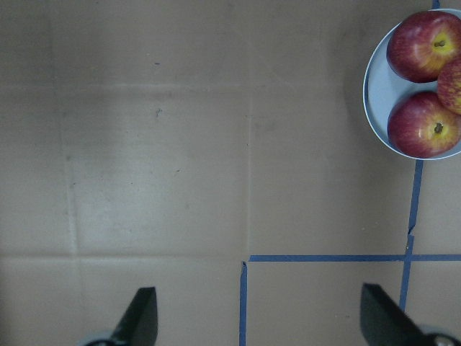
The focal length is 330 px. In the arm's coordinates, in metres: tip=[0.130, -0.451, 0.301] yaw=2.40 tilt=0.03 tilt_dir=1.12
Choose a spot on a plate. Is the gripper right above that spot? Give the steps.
Plate: at (385, 88)
Going straight down, the gripper lands at: (240, 187)
Gap right in the picture: about 0.187 m
Gap up in the picture: about 0.128 m
Picture right, in the arm's axes = (cos(yaw), sin(yaw)) = (cos(2.40), sin(2.40)) = (-0.737, 0.675)
Picture up, in the arm's axes = (-sin(yaw), cos(yaw)) = (-0.675, -0.737)
Move = gap right * picture right + gap up * picture up = 0.187 * (-0.737, 0.675) + 0.128 * (-0.675, -0.737) = (-0.224, 0.032) m
New position = tip + move = (0.130, -0.451) + (-0.224, 0.032) = (-0.094, -0.419) m
Length of the move = sqrt((-0.224)^2 + 0.032^2) = 0.226 m
Lined up (within 0.02 m)? 0.226 >= 0.02, so no
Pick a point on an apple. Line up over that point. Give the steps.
Apple: at (423, 129)
Going straight down, the gripper lands at: (240, 187)
Gap right in the picture: about 0.206 m
Gap up in the picture: about 0.075 m
Picture right, in the arm's axes = (cos(yaw), sin(yaw)) = (cos(2.40), sin(2.40)) = (-0.737, 0.675)
Picture up, in the arm's axes = (-sin(yaw), cos(yaw)) = (-0.675, -0.737)
Move = gap right * picture right + gap up * picture up = 0.206 * (-0.737, 0.675) + 0.075 * (-0.675, -0.737) = (-0.202, 0.084) m
New position = tip + move = (0.130, -0.451) + (-0.202, 0.084) = (-0.072, -0.367) m
Length of the move = sqrt((-0.202)^2 + 0.084^2) = 0.219 m
Lined up already (within 0.02 m)? 0.219 >= 0.02, so no
